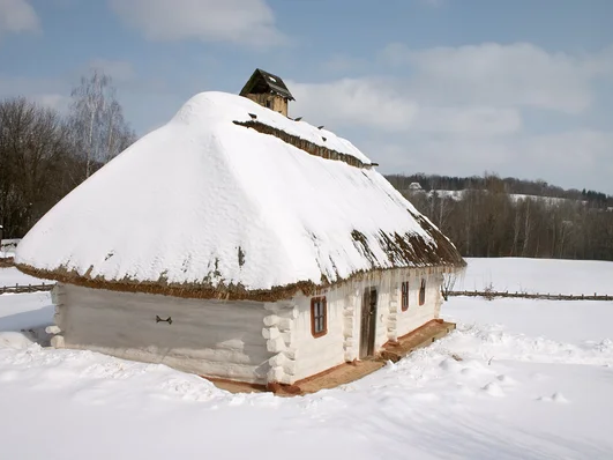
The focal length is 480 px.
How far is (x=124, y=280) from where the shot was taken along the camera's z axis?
8.61 metres

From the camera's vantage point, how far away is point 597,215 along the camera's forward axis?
2866 inches

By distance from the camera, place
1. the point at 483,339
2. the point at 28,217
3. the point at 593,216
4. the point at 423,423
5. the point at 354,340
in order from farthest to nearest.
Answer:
the point at 593,216
the point at 28,217
the point at 483,339
the point at 354,340
the point at 423,423

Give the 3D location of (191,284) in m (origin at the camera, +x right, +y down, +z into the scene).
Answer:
(-1.96, 0.93, 8.15)

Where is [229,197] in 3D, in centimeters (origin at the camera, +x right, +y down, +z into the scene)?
(-148, -63, 917)

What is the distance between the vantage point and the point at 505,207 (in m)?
59.1

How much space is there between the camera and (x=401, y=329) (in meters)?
14.3

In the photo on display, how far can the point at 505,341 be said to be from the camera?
49.0ft

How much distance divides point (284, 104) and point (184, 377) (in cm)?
1202

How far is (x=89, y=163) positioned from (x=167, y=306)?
26.0m

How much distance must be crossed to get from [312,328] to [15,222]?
1762 inches

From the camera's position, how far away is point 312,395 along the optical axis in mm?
7778

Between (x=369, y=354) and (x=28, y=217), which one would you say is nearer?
(x=369, y=354)

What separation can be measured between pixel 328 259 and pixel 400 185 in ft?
203

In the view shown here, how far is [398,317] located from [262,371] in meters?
6.49

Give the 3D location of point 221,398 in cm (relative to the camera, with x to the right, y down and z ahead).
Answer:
(-128, 253, 722)

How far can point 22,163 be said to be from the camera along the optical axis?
43.6 meters

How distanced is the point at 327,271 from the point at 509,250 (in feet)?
176

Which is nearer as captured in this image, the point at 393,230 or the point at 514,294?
the point at 393,230

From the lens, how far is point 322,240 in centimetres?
929

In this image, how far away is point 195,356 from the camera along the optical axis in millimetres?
8931

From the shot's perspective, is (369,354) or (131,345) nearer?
(131,345)

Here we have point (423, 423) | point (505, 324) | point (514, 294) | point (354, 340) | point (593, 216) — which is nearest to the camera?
point (423, 423)
